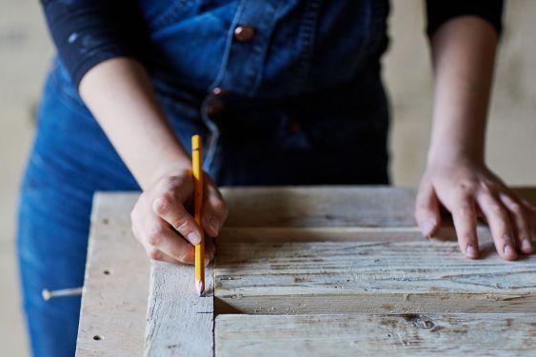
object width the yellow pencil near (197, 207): 8 mm.
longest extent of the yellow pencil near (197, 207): 165 mm.
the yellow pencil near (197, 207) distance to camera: 1133 mm.
